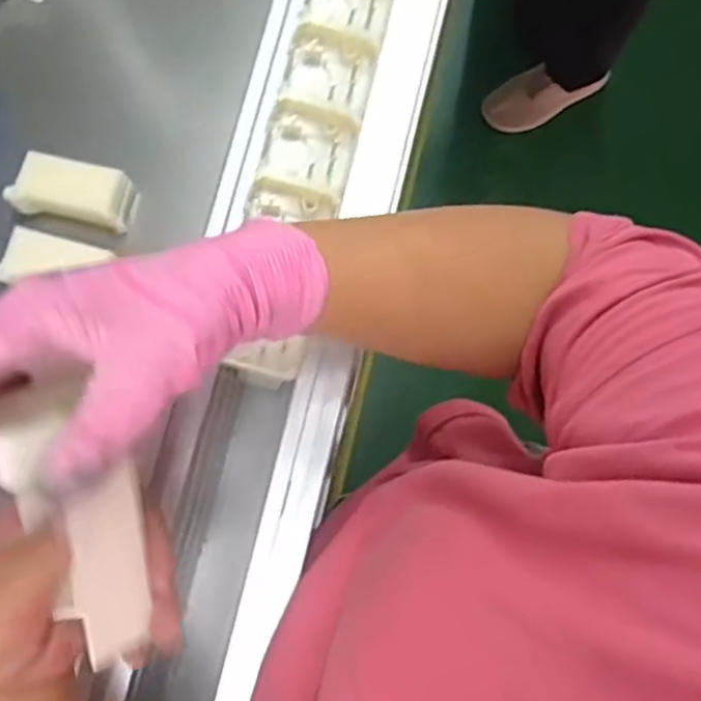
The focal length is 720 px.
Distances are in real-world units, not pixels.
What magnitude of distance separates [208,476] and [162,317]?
283 millimetres

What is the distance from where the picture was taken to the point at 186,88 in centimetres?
81.9

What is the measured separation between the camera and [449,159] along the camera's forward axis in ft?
4.68

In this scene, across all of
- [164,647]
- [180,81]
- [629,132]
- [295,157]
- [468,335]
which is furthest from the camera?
[629,132]

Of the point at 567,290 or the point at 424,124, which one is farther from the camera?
the point at 424,124

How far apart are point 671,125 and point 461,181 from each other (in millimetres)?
418

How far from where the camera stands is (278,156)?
1.367ft

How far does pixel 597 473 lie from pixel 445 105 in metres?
1.30

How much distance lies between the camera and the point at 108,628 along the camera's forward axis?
0.27 meters

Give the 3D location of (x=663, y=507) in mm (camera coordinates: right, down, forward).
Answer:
(85, 43, 200)

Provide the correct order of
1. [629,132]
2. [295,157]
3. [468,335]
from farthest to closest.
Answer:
[629,132]
[295,157]
[468,335]

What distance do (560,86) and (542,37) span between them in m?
0.10

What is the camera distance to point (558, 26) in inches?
50.30

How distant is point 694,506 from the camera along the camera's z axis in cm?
19.3

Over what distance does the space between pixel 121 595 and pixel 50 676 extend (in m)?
0.08

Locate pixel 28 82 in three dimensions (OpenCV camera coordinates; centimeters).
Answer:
(-33.2, -27.7, 72.4)

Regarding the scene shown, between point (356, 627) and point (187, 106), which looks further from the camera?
point (187, 106)

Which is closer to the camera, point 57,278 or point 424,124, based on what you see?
point 57,278

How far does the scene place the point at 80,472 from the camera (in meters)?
0.24

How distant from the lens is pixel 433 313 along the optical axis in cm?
34.7

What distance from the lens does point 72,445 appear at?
23.4cm

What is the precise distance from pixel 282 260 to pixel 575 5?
1169 millimetres

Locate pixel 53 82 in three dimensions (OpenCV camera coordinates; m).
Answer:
(-0.314, -0.283, 0.742)
